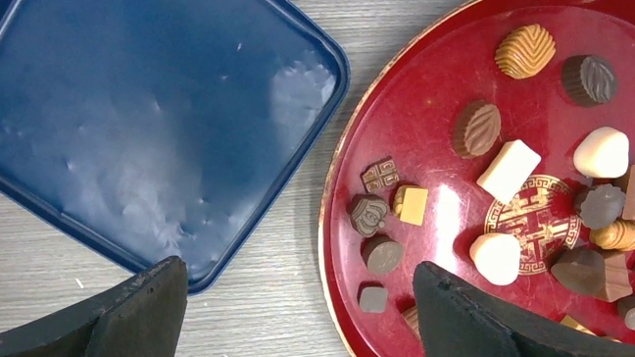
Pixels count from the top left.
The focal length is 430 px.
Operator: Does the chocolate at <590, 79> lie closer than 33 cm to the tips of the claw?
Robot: Yes
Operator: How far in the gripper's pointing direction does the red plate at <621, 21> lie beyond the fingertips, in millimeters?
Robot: The red plate at <621, 21> is 185 mm ahead.
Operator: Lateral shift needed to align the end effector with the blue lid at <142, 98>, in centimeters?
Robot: Should be 9.6 cm left.
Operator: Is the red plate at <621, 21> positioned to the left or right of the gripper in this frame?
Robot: The answer is right.
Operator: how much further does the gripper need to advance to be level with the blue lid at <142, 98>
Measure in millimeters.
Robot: The blue lid at <142, 98>: 137 mm.
